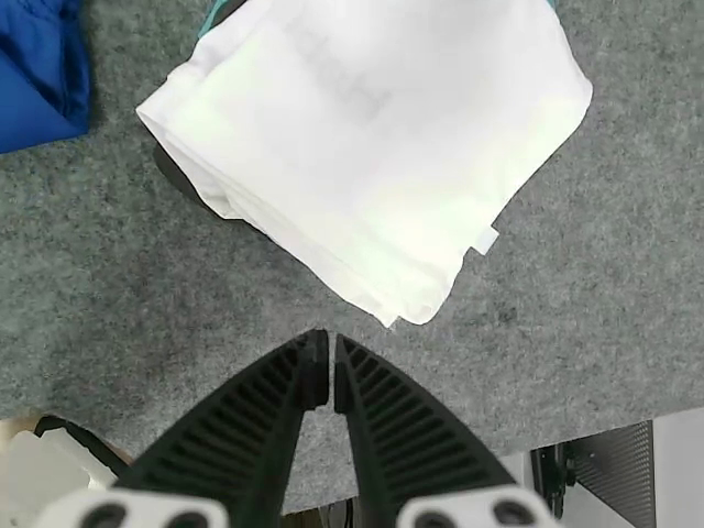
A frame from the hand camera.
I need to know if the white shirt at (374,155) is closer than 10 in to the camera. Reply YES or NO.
YES
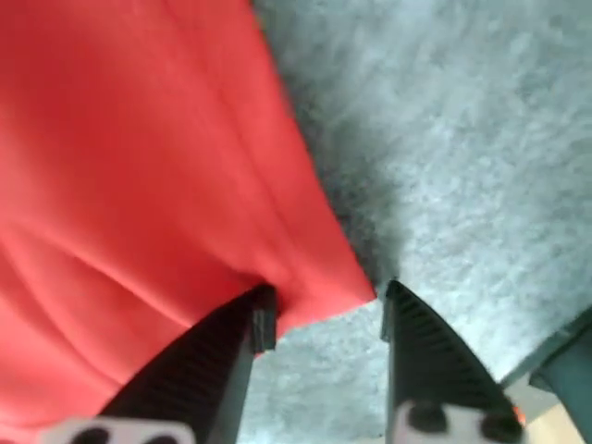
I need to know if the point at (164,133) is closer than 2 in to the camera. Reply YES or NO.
NO
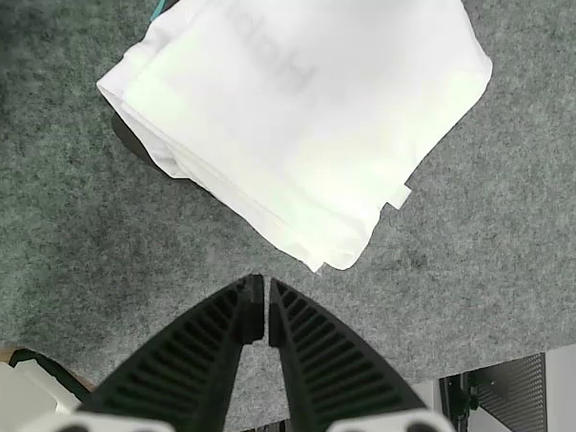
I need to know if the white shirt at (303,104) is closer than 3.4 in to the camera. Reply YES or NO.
NO
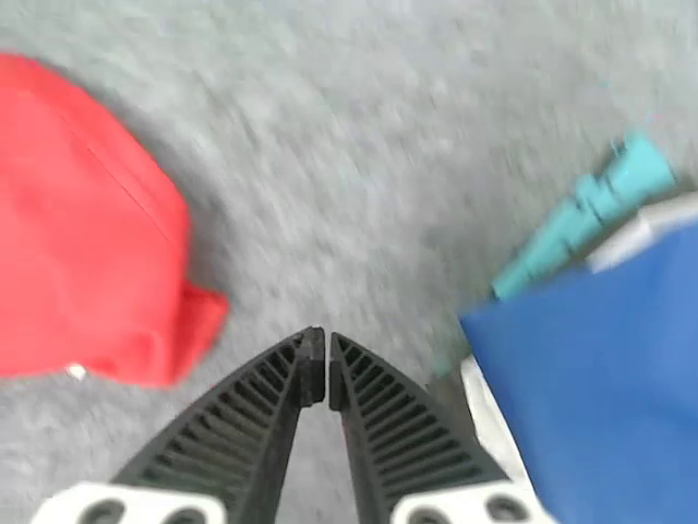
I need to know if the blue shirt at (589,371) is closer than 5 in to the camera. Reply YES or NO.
NO
